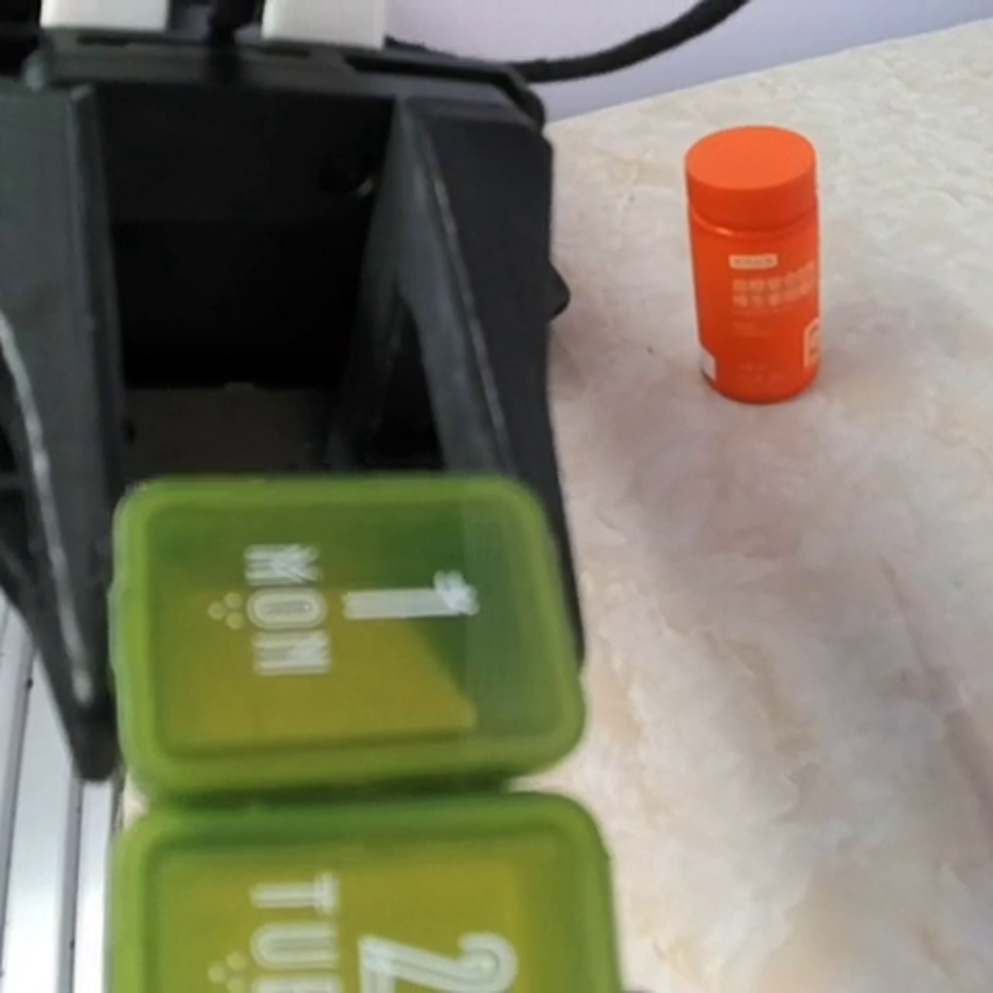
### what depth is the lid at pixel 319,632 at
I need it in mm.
The camera is 84mm from the lid at pixel 319,632.

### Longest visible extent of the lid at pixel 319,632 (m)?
That's around 0.038m.

